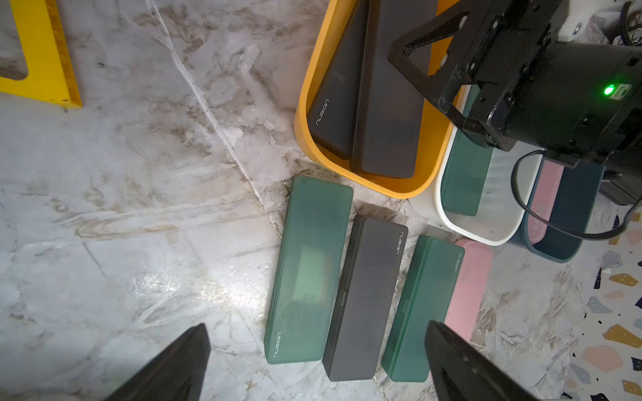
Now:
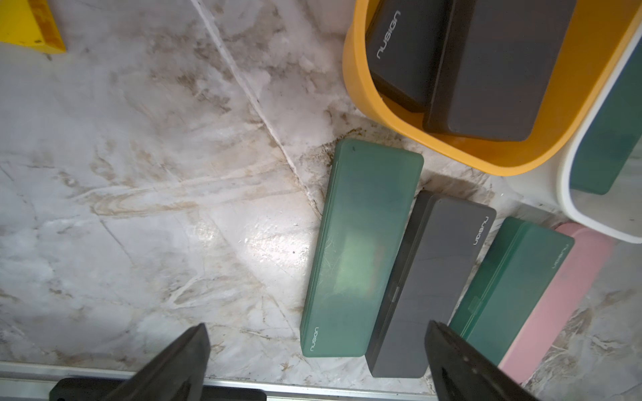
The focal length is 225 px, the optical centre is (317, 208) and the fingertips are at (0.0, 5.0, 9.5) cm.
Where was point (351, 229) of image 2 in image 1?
[305, 245]
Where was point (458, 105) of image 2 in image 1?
[368, 154]
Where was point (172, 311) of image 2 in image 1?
[140, 332]
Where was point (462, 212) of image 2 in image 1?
[384, 228]
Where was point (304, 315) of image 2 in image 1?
[268, 326]
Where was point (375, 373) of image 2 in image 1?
[333, 377]
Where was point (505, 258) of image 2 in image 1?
[421, 266]
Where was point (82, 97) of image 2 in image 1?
[88, 140]
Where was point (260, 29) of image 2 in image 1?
[237, 102]
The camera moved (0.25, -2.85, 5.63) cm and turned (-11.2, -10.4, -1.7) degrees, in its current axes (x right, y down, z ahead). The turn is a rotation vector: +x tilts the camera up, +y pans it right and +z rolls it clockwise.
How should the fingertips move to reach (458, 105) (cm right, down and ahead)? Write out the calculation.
In image 1: (368, 154)
Lens distortion: small
Corrected for the turn = (368, 154) rotated by (11.2, 10.4, 1.7) degrees = (422, 102)
Parallax in x = 422 - 458 = -36 px
Pixels from centre = 422 - 317 = 105 px
Depth = (focal length * move right - pixels from centre * move ahead) / parallax = (225 * 0.25 - 105 * 5.63) / (-36) = (56.25 - 591.15) / (-36) = -534.9 / (-36) = 14.9 cm
Right of the camera: about 9.4 cm
Down from the camera: about -6.4 cm
Offset = (right, down, depth) - fingertips = (9.4, -6.4, 14.9) - (0.0, 5.0, 9.5) = (9.4, -11.4, 5.4) cm
Between the fingers? no
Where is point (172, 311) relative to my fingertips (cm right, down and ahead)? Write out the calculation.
In image 1: (140, 332)
Lens distortion: small
Corrected for the turn = (140, 332) rotated by (11.2, 10.4, 1.7) degrees = (206, 266)
Parallax in y = 266 - 311 = -45 px
Pixels from centre = 266 - 208 = 58 px
Depth = (focal length * move down - pixels from centre * move ahead) / parallax = (225 * (-2.85) - 58 * 5.63) / (-45) = (-641.25 - 326.54) / (-45) = -967.79 / (-45) = 21.5 cm
Right of the camera: about -13.8 cm
Down from the camera: about 9.2 cm
Offset = (right, down, depth) - fingertips = (-13.8, 9.2, 21.5) - (0.0, 5.0, 9.5) = (-13.8, 4.2, 12.0) cm
Between the fingers? no
